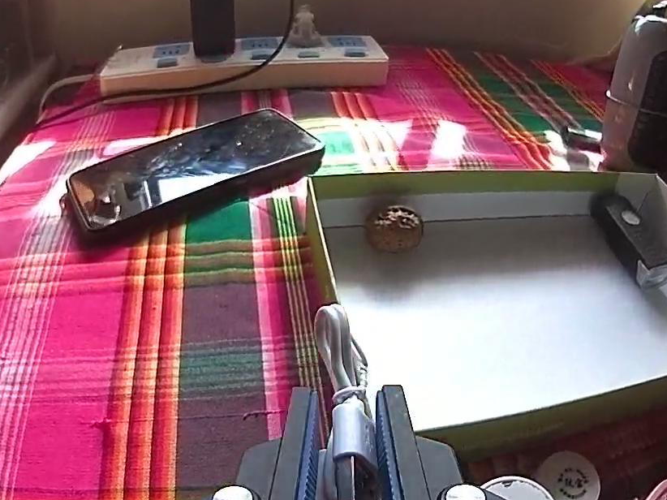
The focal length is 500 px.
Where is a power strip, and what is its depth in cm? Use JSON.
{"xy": [346, 61], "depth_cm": 40.9}
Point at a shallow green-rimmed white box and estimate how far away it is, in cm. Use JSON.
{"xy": [513, 329], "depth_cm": 23.4}
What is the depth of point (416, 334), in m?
0.227
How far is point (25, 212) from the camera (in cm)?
27.2
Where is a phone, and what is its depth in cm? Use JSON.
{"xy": [197, 170], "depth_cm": 29.3}
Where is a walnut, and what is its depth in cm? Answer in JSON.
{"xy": [395, 230], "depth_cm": 24.8}
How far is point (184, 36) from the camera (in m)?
0.517
